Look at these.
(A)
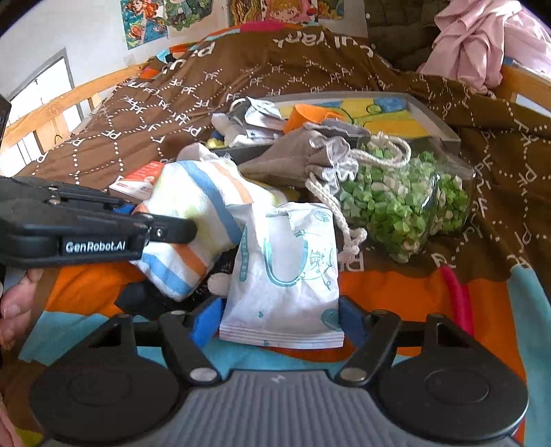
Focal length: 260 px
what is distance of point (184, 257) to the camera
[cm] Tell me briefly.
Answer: It's about 17.7 centimetres away.
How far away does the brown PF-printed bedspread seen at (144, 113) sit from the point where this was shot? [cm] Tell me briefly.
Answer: Approximately 46.6 centimetres.
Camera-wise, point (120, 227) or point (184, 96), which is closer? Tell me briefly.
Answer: Closer: point (120, 227)
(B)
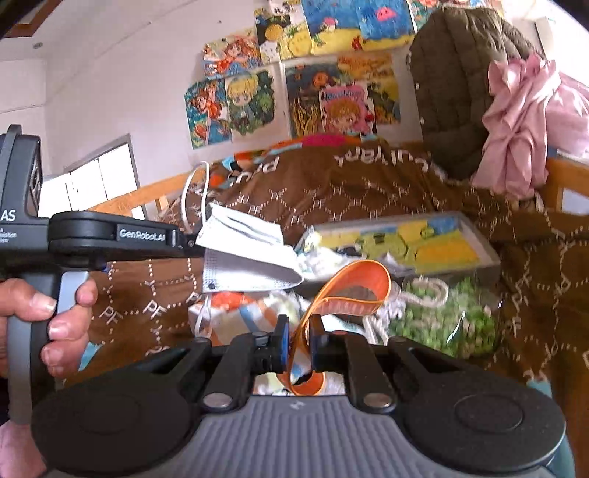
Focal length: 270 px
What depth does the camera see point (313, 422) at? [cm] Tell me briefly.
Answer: Its depth is about 4.9 centimetres.
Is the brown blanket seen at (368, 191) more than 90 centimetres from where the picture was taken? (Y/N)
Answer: N.
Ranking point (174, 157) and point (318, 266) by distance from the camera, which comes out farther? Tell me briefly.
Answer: The farther one is point (174, 157).
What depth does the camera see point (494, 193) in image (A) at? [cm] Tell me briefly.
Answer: Around 23.2 centimetres.
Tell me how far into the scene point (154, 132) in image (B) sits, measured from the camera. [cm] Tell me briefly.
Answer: Approximately 135.5 centimetres.
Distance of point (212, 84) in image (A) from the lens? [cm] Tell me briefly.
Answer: Maybe 54.9 centimetres.
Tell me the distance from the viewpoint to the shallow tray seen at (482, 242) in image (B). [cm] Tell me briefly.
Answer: Estimated at 39.5 centimetres.
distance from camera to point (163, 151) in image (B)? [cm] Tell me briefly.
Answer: Estimated at 139.4 centimetres.
